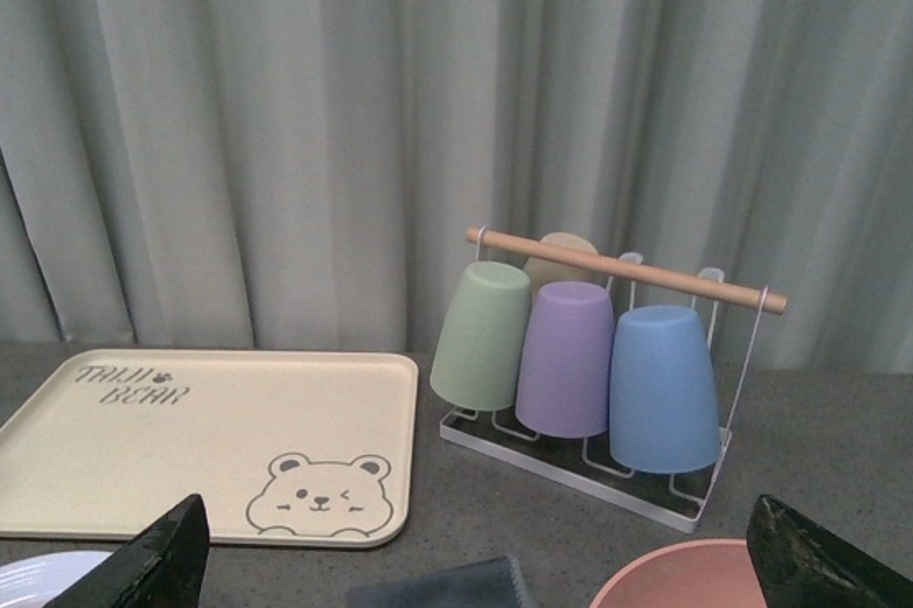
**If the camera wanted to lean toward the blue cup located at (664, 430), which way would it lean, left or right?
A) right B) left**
A

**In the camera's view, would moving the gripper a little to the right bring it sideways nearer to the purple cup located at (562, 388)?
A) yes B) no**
A

